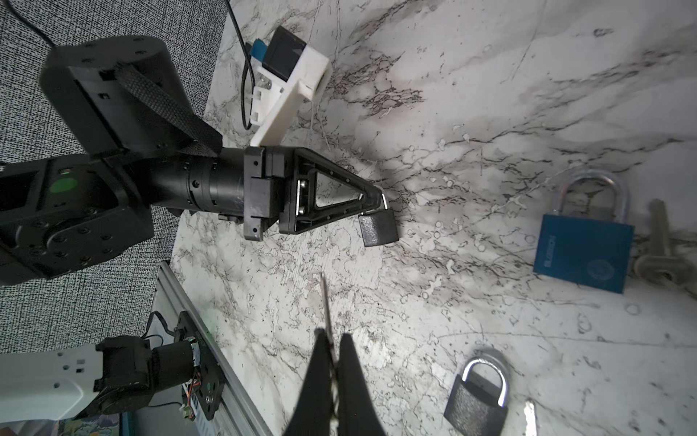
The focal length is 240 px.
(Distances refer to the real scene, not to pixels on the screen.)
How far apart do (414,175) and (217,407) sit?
1.422 feet

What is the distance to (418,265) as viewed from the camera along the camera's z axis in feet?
0.676

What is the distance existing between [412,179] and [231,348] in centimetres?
35.8

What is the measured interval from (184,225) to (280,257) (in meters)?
0.375

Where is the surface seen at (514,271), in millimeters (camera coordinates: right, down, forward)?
(119, 39, 164)

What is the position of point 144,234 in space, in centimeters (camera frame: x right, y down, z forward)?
(-15.8, 1.9, 19.8)

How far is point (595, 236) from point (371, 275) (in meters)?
0.155

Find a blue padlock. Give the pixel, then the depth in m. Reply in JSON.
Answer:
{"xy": [585, 256], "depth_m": 0.134}

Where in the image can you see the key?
(325, 302)

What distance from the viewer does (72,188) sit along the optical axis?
17.6 cm

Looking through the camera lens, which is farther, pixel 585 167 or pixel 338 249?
pixel 338 249

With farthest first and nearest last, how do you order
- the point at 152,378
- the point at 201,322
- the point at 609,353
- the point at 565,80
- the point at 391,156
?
1. the point at 201,322
2. the point at 152,378
3. the point at 391,156
4. the point at 565,80
5. the point at 609,353

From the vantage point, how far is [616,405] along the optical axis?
0.129 metres

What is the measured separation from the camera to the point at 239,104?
46.4 cm

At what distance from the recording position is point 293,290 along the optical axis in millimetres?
302

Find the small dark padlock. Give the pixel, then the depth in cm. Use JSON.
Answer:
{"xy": [378, 228], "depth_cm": 21.4}

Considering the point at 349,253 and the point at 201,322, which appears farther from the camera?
the point at 201,322

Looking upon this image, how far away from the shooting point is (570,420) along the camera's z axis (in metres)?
0.139

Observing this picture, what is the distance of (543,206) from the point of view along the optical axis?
0.158 meters

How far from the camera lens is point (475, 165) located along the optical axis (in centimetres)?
18.8
